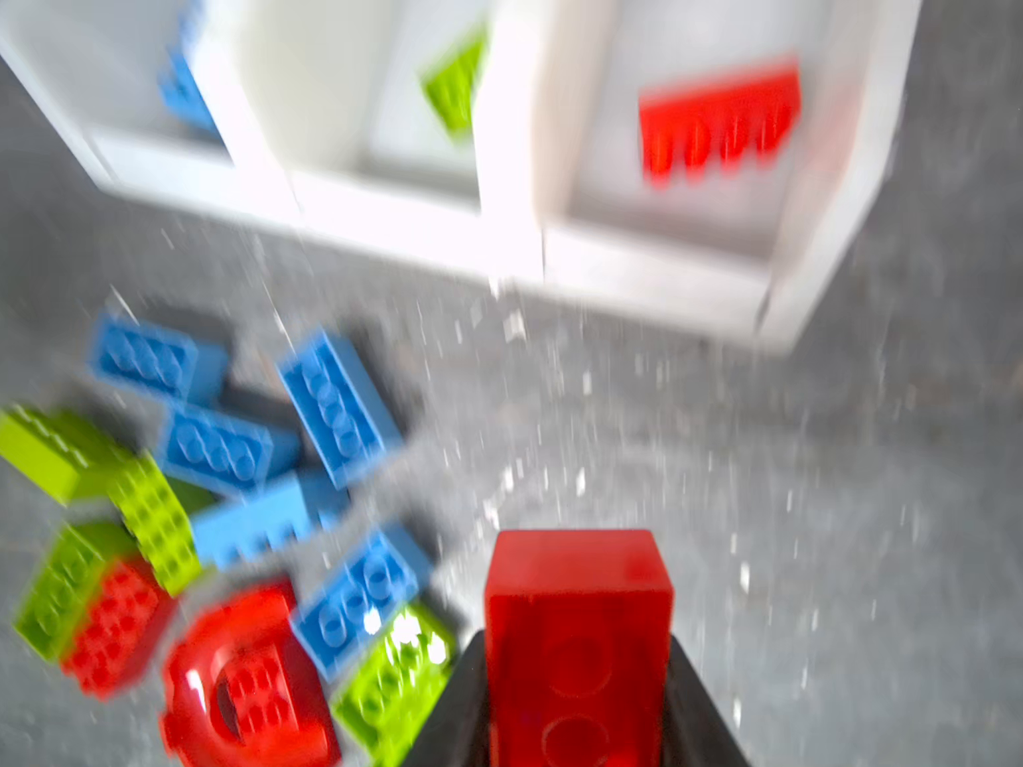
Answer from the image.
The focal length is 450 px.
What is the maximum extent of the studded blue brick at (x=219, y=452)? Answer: about 7.1 centimetres
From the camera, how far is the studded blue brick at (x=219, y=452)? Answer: about 23.4 centimetres
